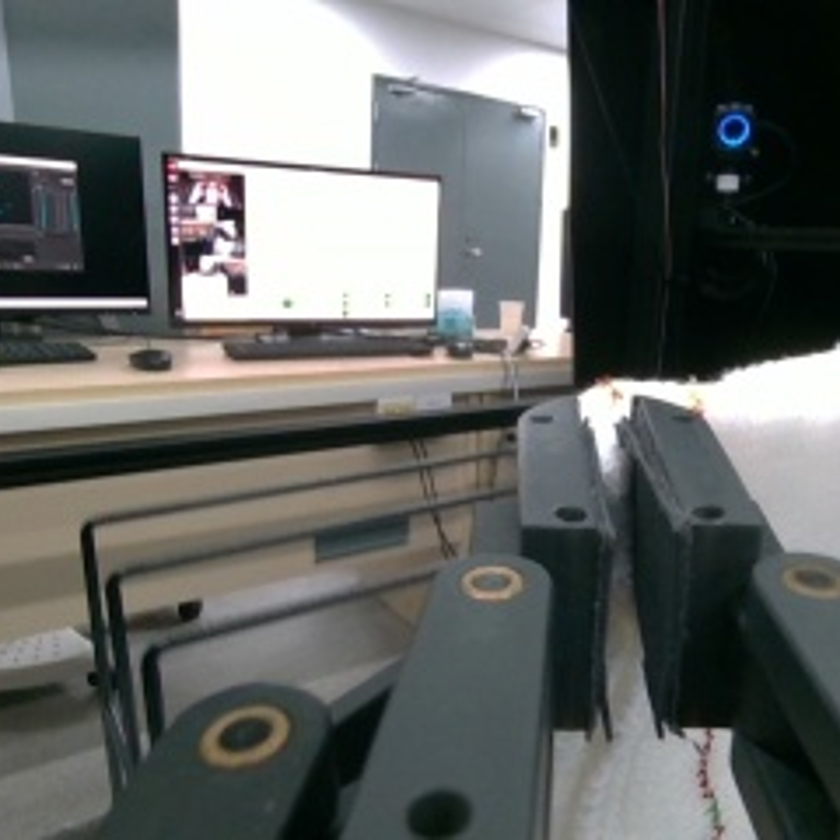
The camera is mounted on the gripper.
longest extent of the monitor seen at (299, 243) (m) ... 0.60
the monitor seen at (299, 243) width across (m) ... 0.36
